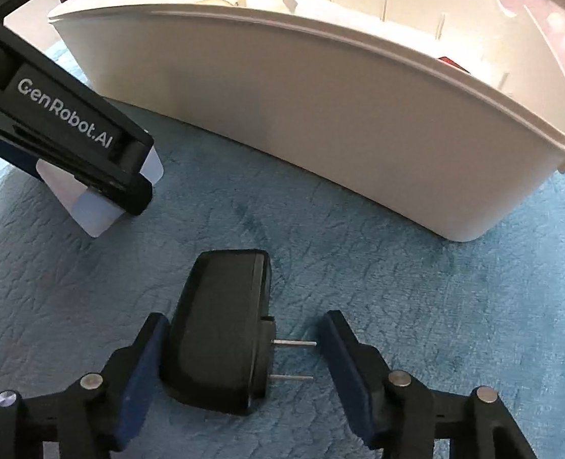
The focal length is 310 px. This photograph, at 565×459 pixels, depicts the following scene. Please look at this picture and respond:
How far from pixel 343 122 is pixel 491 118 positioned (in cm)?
5.7

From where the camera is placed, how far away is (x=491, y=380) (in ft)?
0.33

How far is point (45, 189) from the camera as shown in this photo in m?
0.15

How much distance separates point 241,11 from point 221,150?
82 millimetres

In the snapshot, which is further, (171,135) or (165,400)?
(171,135)

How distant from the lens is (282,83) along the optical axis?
4.44 inches

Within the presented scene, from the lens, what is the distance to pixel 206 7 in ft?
0.30

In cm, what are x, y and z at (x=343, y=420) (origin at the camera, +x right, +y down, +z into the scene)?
(2.4, 6.9, 9.7)

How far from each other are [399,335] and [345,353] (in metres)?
0.04

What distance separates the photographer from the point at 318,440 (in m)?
0.09

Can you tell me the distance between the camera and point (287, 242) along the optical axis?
0.13m

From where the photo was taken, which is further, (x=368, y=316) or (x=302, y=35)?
(x=368, y=316)

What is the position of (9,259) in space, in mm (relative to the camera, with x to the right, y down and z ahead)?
(-154, 16, 127)

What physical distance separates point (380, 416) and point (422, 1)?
31.7 cm

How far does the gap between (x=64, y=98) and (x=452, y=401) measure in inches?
5.76

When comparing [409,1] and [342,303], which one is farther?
[409,1]

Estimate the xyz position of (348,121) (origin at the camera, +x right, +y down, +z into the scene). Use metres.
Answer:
(0.026, -0.041, 0.113)

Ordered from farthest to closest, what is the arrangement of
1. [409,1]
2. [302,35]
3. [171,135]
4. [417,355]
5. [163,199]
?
[409,1]
[171,135]
[163,199]
[417,355]
[302,35]

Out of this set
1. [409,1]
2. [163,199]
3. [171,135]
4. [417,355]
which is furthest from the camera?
[409,1]

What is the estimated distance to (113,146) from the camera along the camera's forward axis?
0.327ft

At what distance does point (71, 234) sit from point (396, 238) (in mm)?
160

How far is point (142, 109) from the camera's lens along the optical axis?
0.18 meters

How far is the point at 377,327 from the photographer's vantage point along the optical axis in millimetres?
115
